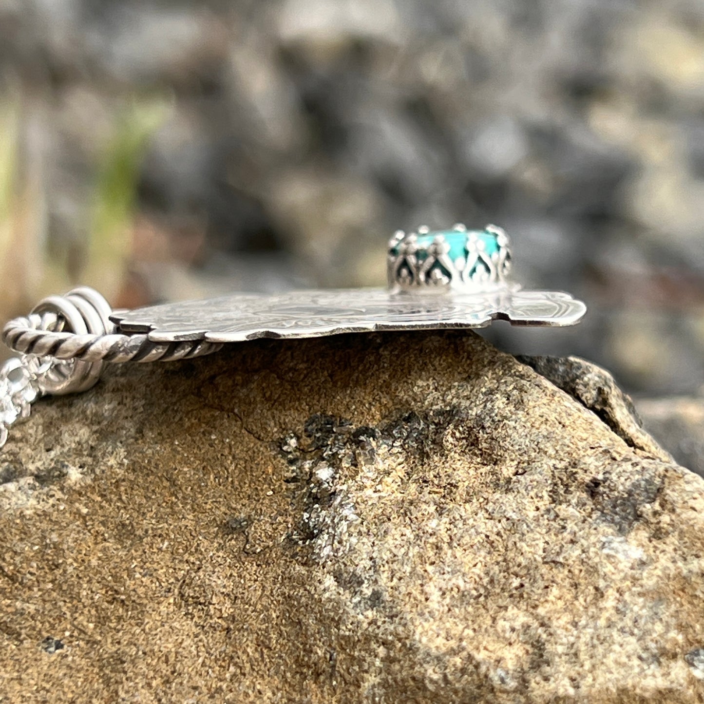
Operator: What is the maximum extent of the silver pendant near (407,303)? Report lengths in m.
Robot: approximately 0.032 metres
Operator: Now find how far the silver pendant near (407,303) is from the decorative openwork setting near (449,259). Report lengths in m.
Robot: approximately 0.008 metres
Operator: What is the distance between the camera and the decorative openwork setting near (449,259)? Report lengths in m.
Robot: approximately 0.088 metres
